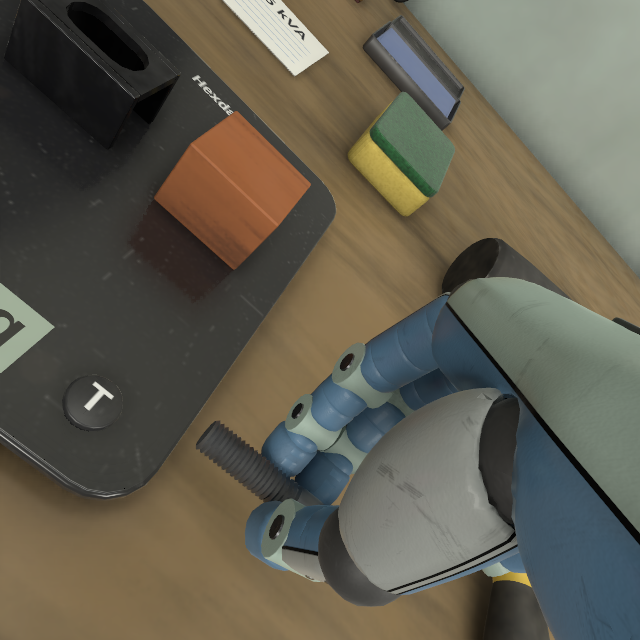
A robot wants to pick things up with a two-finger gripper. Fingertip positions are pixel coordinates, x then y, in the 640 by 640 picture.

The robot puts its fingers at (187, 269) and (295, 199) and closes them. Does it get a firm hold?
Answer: Yes

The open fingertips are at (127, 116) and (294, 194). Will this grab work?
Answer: No

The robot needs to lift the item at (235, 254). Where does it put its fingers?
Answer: [[164, 147], [279, 256]]

